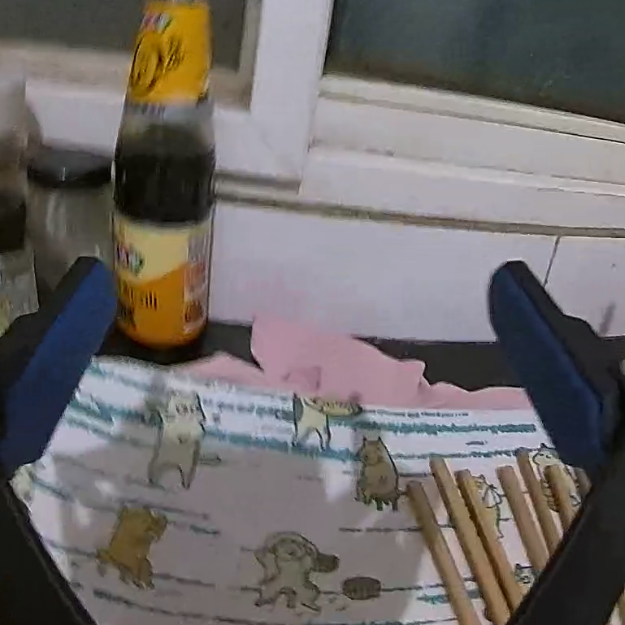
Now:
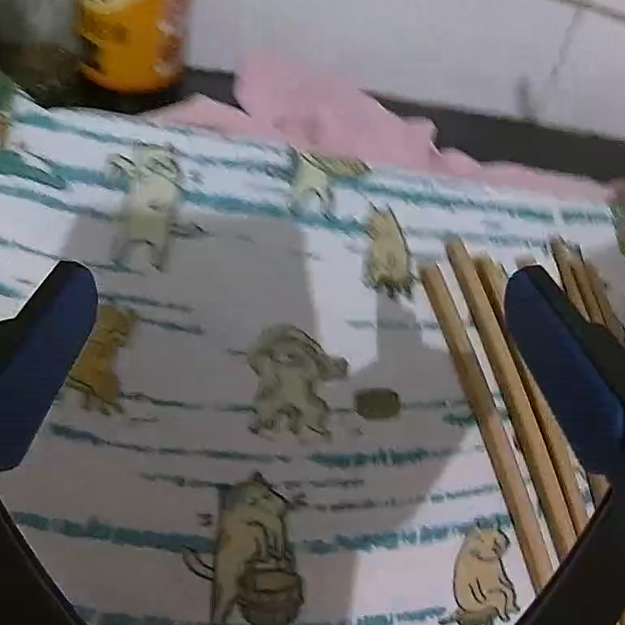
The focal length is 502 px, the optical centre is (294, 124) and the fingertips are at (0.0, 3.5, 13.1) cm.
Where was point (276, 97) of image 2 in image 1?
[284, 354]
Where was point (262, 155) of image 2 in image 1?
[271, 402]
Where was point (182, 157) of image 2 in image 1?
[205, 402]
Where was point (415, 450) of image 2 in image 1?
[391, 622]
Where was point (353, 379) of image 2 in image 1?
[342, 571]
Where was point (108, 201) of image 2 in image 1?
[145, 434]
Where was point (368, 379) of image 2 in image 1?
[355, 570]
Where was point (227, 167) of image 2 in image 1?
[242, 411]
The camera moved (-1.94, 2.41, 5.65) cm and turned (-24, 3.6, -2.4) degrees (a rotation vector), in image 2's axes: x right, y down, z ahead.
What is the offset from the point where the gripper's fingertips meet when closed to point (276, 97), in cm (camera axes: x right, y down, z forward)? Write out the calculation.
Match in image 1: (284, 354)
Lens distortion: too large to triangulate
Estimated depth: about 26.1 cm
Right of the camera = (x - centre x) * depth / focal length = (276 - 294) * 26.1 / 502 = -0.9 cm
Down from the camera = (y - centre y) * depth / focal length = (97 - 124) * 26.1 / 502 = -1.4 cm
Offset = (right, down, depth) - fingertips = (-0.9, -1.4, 26.1) - (0.0, 3.5, 13.1) = (-0.9, -4.9, 13.0) cm
Between the fingers? no
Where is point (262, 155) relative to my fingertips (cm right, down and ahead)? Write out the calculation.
Match in image 1: (271, 402)
Lens distortion: too large to triangulate
Estimated depth: about 22.0 cm
Right of the camera = (x - centre x) * depth / focal length = (262 - 294) * 22.0 / 502 = -1.4 cm
Down from the camera = (y - centre y) * depth / focal length = (155 - 124) * 22.0 / 502 = 1.4 cm
Offset = (right, down, depth) - fingertips = (-1.4, 1.4, 22.0) - (0.0, 3.5, 13.1) = (-1.4, -2.1, 8.9) cm
Between the fingers? no
